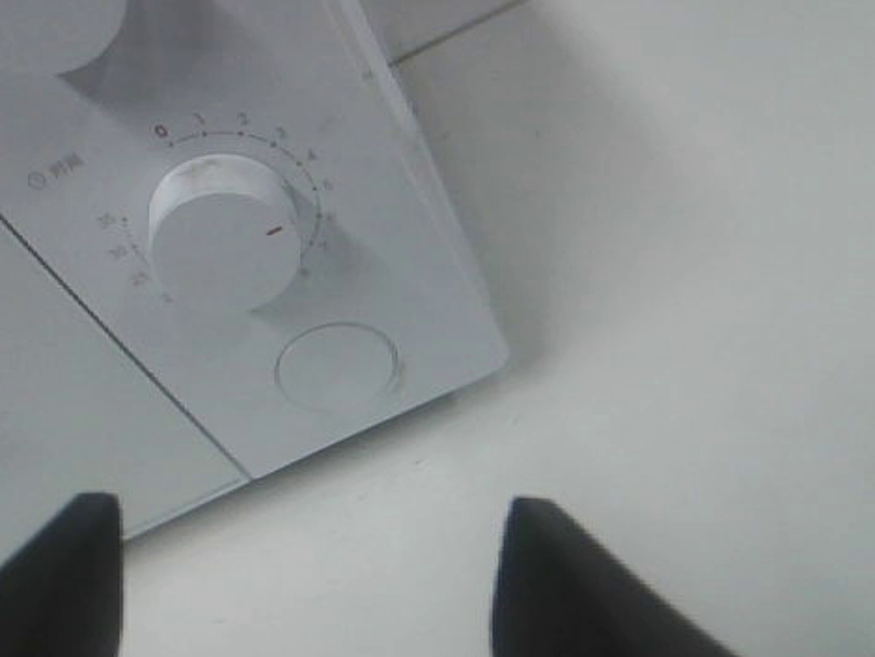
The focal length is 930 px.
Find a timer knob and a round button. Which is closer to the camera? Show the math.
Timer knob: pixel (226, 247), depth ≈ 21.8 cm
Round button: pixel (334, 368), depth ≈ 26.8 cm
Compare the depths: 21.8 < 26.8
Closer to the camera: timer knob
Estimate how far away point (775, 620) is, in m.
0.207
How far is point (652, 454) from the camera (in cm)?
25.0
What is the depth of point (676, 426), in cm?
25.1
